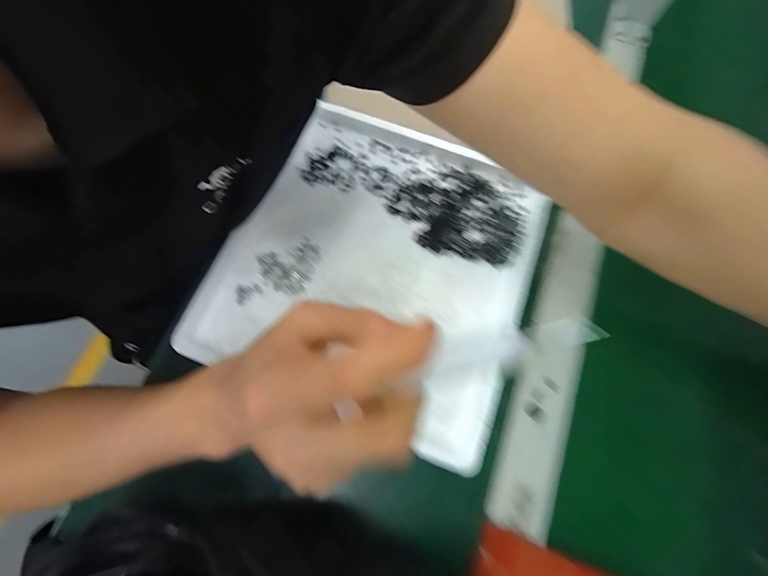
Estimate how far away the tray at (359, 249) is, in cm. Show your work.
Edge pixels: (204, 276), (499, 401)
Physical size: about 28.6 cm
Size in pixels = sqrt((499 - 204)^2 + (401 - 276)^2) = 320 px
Focal length: about 330 px
Depth = focal length * physical size / size in pixels = 330 * 28.6 / 320 = 29.5 cm
